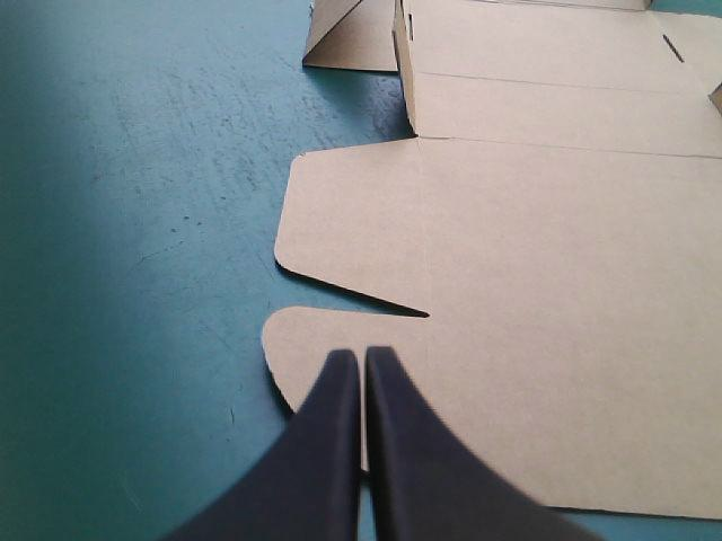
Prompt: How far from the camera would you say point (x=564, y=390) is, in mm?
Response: Somewhere near 307 mm.

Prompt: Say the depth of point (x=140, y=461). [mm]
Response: 264 mm.

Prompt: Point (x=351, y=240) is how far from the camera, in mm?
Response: It's 367 mm away.

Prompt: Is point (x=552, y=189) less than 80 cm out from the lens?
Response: yep

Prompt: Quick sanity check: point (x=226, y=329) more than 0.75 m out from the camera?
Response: nope

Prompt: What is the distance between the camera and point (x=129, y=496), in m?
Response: About 0.253 m.

